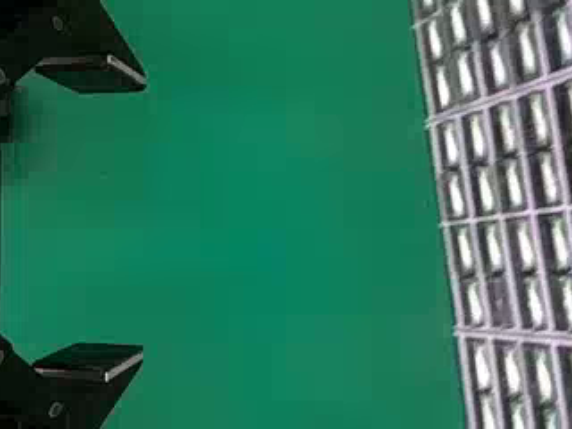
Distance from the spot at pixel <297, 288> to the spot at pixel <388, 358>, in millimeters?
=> 176 millimeters.
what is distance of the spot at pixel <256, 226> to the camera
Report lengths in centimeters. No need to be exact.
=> 38 centimeters.
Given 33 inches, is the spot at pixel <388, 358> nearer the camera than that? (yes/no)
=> Yes.
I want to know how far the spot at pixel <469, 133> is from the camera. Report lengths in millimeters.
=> 544 millimeters.
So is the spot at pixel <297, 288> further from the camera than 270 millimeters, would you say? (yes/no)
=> Yes.
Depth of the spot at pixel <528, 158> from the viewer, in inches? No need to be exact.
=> 19 inches.
